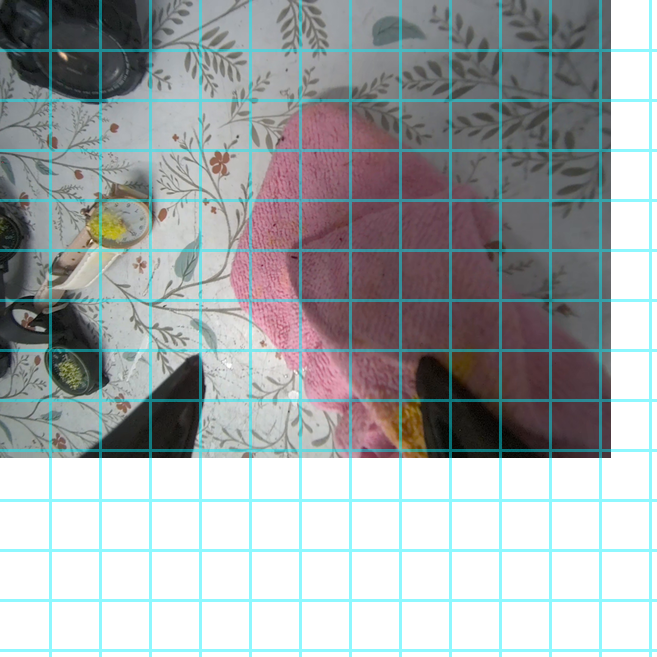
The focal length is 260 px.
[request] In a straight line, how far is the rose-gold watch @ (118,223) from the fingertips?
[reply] 5.4 inches
